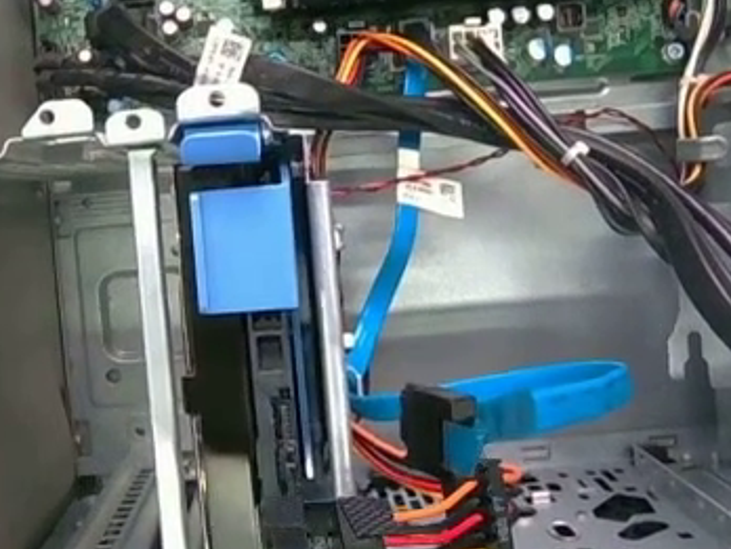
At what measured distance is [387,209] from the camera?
0.338 m

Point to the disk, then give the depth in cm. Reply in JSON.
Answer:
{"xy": [232, 242], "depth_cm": 17.5}

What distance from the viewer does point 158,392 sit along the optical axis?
180 mm

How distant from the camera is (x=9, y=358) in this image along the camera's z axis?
0.254m

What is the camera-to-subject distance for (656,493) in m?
0.315

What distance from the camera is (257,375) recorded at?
7.23 inches

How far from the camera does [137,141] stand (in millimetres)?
171

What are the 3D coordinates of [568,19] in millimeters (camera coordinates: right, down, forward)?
(75, -95, 315)

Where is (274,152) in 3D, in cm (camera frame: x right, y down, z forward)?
(-2.1, -2.7, 18.5)

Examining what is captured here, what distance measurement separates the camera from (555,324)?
34.8 cm

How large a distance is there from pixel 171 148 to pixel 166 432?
0.202 ft

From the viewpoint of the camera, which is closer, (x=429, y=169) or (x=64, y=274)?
(x=429, y=169)

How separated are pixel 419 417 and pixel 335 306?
3.6 cm

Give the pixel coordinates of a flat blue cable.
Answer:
[507,396]

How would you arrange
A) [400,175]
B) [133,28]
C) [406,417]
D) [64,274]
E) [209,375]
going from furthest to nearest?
1. [64,274]
2. [400,175]
3. [133,28]
4. [406,417]
5. [209,375]

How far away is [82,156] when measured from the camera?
0.641ft

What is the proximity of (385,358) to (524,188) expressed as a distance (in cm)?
8.8

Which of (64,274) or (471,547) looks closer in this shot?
(471,547)

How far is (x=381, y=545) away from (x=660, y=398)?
0.241 meters
